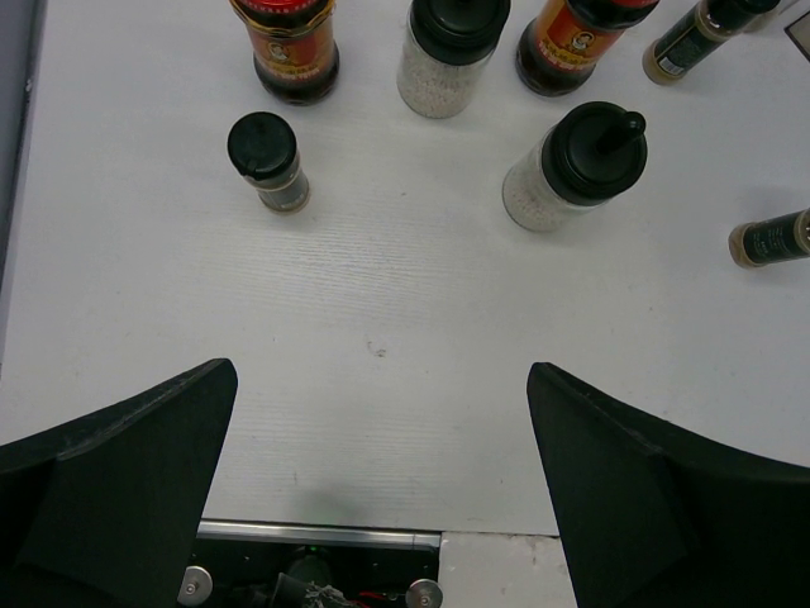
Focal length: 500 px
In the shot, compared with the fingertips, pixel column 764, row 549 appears lower.
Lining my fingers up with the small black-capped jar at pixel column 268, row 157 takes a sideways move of 2.8 in left.
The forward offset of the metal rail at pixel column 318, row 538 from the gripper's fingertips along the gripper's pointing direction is 1.0 in.
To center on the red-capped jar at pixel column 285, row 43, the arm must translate left.
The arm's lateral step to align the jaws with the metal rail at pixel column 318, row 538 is 2.3 in left.
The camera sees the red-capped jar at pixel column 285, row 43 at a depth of 12.0 in.
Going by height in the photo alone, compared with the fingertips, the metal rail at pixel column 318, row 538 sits lower.
